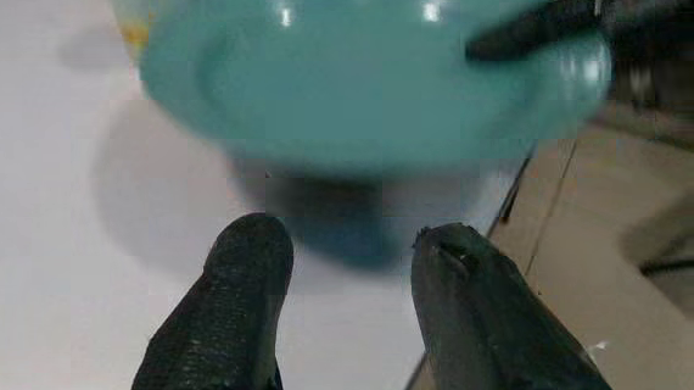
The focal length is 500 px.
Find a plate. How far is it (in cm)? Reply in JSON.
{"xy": [378, 65], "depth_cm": 29.2}
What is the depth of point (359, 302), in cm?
22.0
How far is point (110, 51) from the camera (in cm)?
39.7
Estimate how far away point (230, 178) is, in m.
0.278
